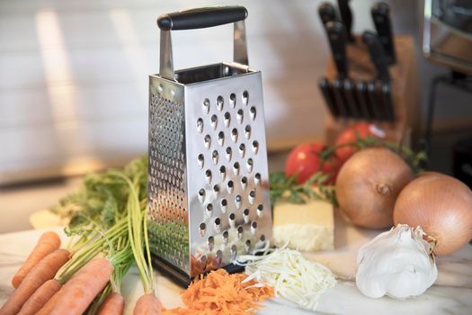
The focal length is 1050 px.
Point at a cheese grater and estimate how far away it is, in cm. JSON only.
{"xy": [207, 155], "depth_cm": 90.7}
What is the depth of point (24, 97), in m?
1.407
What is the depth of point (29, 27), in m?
1.378
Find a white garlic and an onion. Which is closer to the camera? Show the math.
White garlic: pixel (396, 264), depth ≈ 88.7 cm
Onion: pixel (371, 186), depth ≈ 100.8 cm
Compare the depths: 88.7 < 100.8
Closer: white garlic
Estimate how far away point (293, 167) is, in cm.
116.7
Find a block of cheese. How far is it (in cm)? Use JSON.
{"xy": [304, 225], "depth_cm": 97.8}
